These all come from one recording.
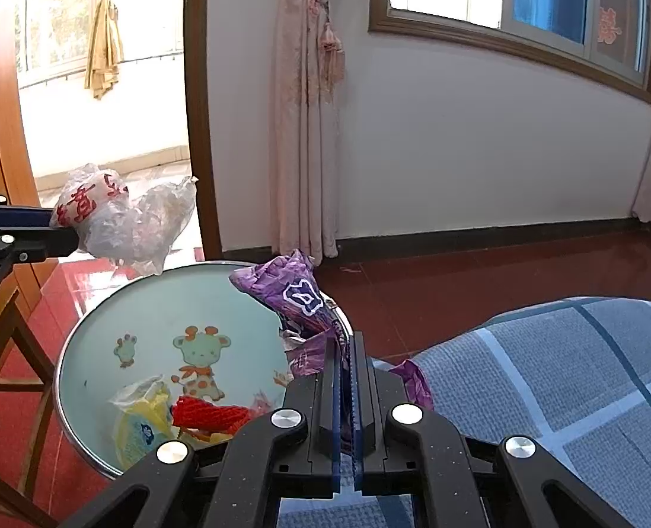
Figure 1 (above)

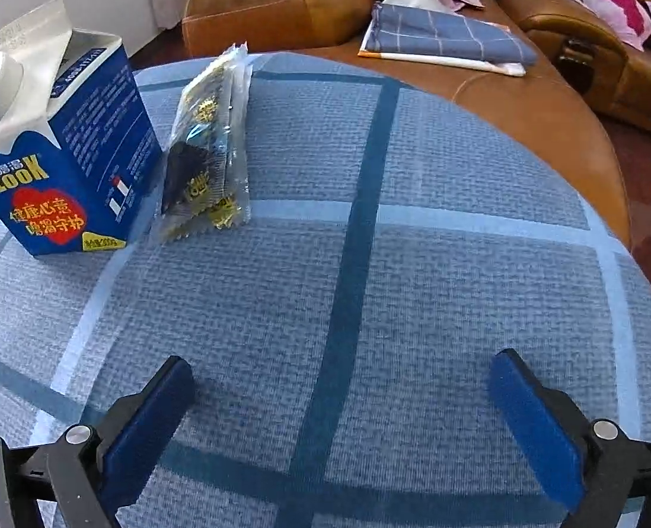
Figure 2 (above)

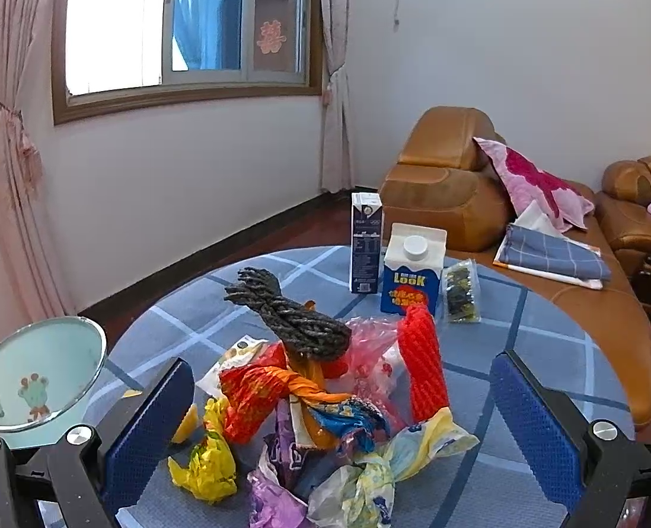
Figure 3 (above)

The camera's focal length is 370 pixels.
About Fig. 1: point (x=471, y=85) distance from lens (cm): 115.0
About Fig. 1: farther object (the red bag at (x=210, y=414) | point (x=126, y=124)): point (x=126, y=124)
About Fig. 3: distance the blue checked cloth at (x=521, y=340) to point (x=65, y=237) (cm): 147.3
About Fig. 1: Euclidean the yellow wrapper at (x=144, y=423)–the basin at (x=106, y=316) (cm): 10.3
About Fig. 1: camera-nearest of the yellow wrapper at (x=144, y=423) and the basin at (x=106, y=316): yellow wrapper
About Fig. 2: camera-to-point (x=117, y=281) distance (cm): 13.8
